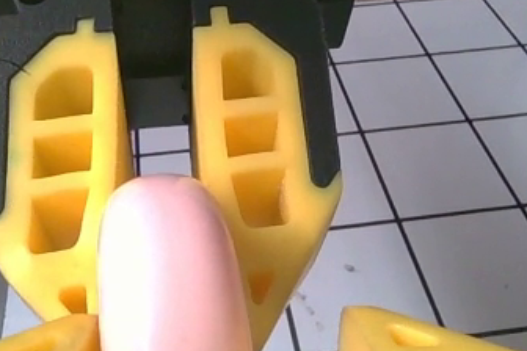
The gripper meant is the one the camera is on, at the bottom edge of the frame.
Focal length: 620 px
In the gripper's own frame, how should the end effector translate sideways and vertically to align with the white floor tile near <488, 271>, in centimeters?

Right: 20.0 centimeters, down: 22.8 centimeters.

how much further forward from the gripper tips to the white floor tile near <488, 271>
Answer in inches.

11.0 inches.

